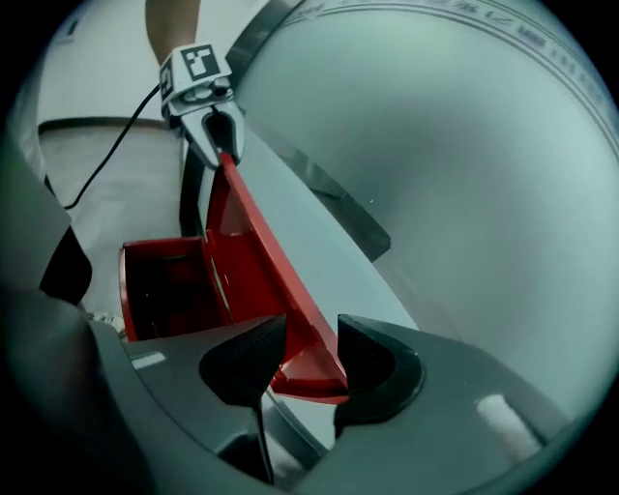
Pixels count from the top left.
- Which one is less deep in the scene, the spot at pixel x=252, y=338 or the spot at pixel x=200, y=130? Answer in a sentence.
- The spot at pixel x=252, y=338 is closer.
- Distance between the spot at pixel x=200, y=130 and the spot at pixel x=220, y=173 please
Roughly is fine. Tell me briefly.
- Around 3 inches, point to point.
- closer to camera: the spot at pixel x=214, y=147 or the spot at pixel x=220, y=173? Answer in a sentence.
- The spot at pixel x=214, y=147 is nearer the lens.
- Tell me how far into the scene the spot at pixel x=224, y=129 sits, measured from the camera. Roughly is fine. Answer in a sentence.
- I'd say 7 inches.
